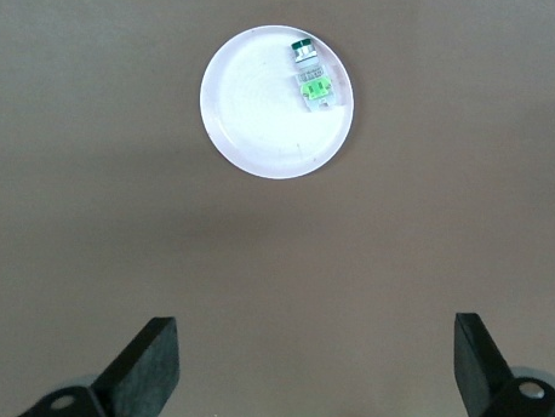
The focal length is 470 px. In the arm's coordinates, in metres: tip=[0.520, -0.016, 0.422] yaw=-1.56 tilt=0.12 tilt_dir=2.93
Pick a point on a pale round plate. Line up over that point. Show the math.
Pale round plate: pixel (257, 118)
Going straight down, the gripper lands at: (349, 127)
Gap right in the picture ≈ -0.115 m
Gap up in the picture ≈ 0.012 m
Picture right, in the arm's axes = (cos(yaw), sin(yaw)) = (cos(-1.56), sin(-1.56)) = (0.011, -1.000)
Picture up, in the arm's axes = (-sin(yaw), cos(yaw)) = (1.000, 0.011)
Move = gap right · picture right + gap up · picture up = -0.115 · (0.011, -1.000) + 0.012 · (1.000, 0.011) = (0.011, 0.115) m
Goal = tip + move = (0.520, -0.016) + (0.011, 0.115) = (0.531, 0.099) m
Distance to move = √(0.011² + 0.115²) = 0.116 m
Lined up to begin with (within 0.02 m)? 0.116 ≥ 0.02, so no
